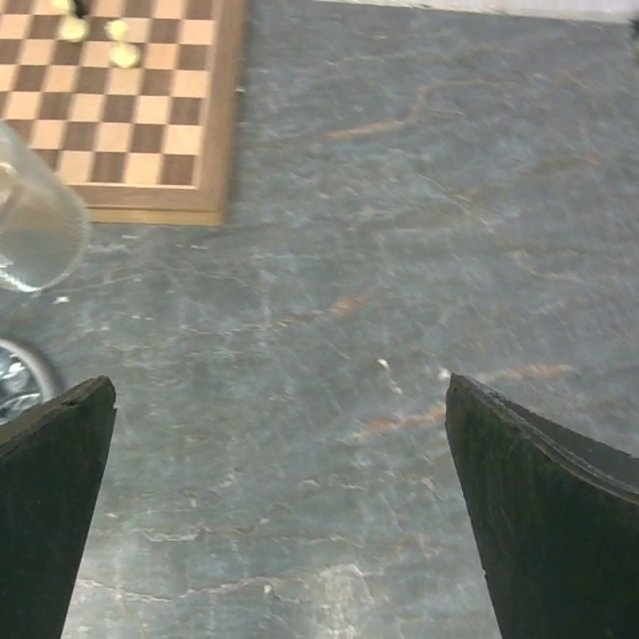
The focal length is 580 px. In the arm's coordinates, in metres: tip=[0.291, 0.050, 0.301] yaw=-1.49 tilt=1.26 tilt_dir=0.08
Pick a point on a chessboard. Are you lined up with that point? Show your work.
Chessboard: pixel (125, 127)
Where the gripper would land if lowered vertically: (288, 491)
Gap right in the image: about -0.139 m
Gap up in the image: about 0.304 m
Image right, in the arm's axes = (cos(yaw), sin(yaw)) = (cos(-1.49), sin(-1.49)) = (0.081, -0.997)
Image up, in the arm's axes = (-sin(yaw), cos(yaw)) = (0.997, 0.081)
Move = gap right * image right + gap up * image up = -0.139 * (0.081, -0.997) + 0.304 * (0.997, 0.081) = (0.292, 0.163) m
Goal = tip + move = (0.291, 0.050) + (0.292, 0.163) = (0.583, 0.213) m
Distance to move = sqrt(0.292^2 + 0.163^2) = 0.334 m
Lined up (within 0.02 m)? 0.334 >= 0.02, so no
